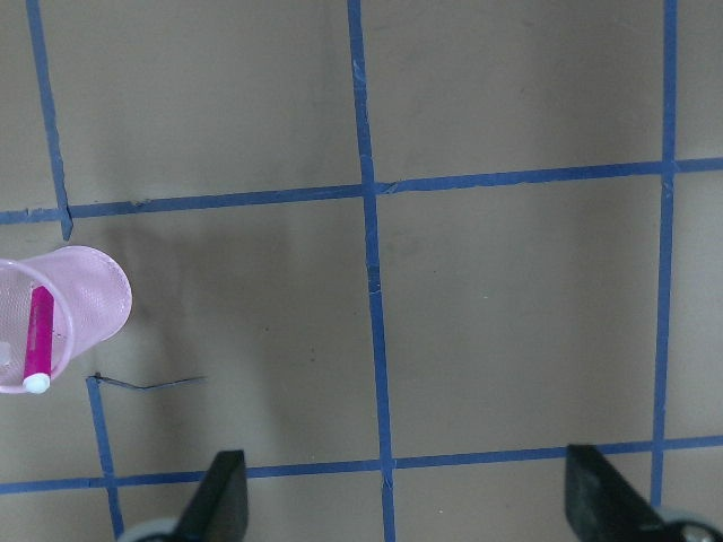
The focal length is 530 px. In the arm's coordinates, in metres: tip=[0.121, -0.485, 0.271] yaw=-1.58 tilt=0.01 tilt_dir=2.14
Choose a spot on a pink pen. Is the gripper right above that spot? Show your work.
Pink pen: at (40, 338)
Spot straight below the gripper: (381, 302)
Gap right in the image ≈ -0.231 m
Gap up in the image ≈ -0.004 m
Image right, in the arm's axes = (cos(yaw), sin(yaw)) = (cos(-1.58), sin(-1.58)) = (-0.009, -1.000)
Image up, in the arm's axes = (-sin(yaw), cos(yaw)) = (1.000, -0.009)
Move = gap right × image right + gap up × image up = -0.231 × (-0.009, -1.000) + (-0.004) × (1.000, -0.009) = (-0.002, 0.231) m
Target = tip + move = (0.121, -0.485) + (-0.002, 0.231) = (0.119, -0.254) m
Distance to move = √((-0.002)² + 0.231²) = 0.231 m
Lined up (within 0.02 m)? 0.231 ≥ 0.02, so no
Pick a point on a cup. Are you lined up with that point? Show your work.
Cup: at (80, 304)
Spot straight below the gripper: (381, 302)
Gap right in the image ≈ -0.205 m
Gap up in the image ≈ 0.017 m
Image right, in the arm's axes = (cos(yaw), sin(yaw)) = (cos(-1.58), sin(-1.58)) = (-0.009, -1.000)
Image up, in the arm's axes = (-sin(yaw), cos(yaw)) = (1.000, -0.009)
Move = gap right × image right + gap up × image up = -0.205 × (-0.009, -1.000) + 0.017 × (1.000, -0.009) = (0.019, 0.205) m
Target = tip + move = (0.121, -0.485) + (0.019, 0.205) = (0.140, -0.280) m
Distance to move = √(0.019² + 0.205²) = 0.206 m
Lined up (within 0.02 m)? 0.206 ≥ 0.02, so no
